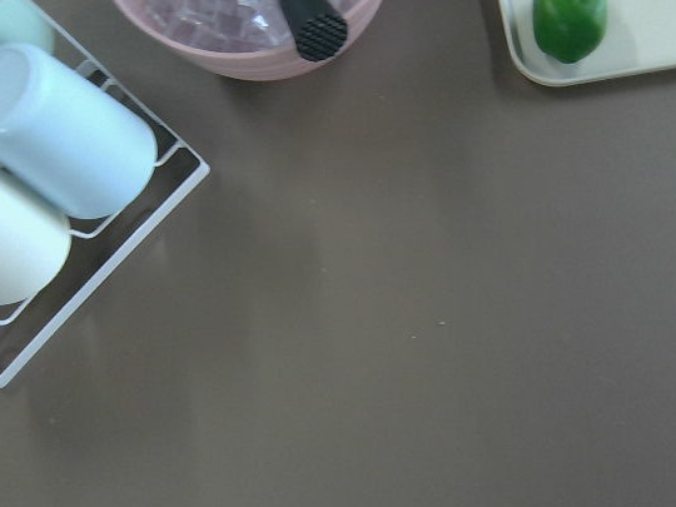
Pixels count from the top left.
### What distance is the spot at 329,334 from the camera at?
41.1 centimeters

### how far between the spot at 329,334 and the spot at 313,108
17.2 centimeters

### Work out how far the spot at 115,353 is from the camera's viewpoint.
42.6 centimeters

